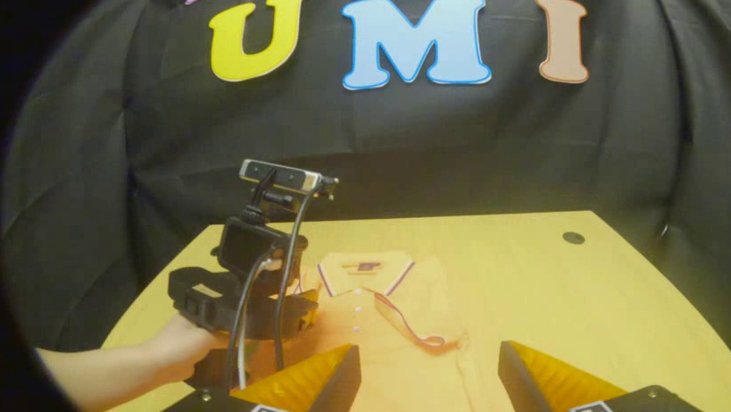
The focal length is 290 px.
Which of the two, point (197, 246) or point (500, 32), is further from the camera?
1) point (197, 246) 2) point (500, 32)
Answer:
1
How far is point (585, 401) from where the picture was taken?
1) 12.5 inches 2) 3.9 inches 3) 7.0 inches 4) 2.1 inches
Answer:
4
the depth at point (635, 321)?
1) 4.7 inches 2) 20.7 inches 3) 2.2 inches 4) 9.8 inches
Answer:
4
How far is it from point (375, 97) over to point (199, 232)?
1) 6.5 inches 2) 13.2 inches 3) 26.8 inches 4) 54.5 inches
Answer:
3
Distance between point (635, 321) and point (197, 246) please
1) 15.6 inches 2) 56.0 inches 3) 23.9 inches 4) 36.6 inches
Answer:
4
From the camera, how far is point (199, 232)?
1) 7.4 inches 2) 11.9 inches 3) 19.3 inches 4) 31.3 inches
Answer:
4
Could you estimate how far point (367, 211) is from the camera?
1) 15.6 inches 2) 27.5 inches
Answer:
2
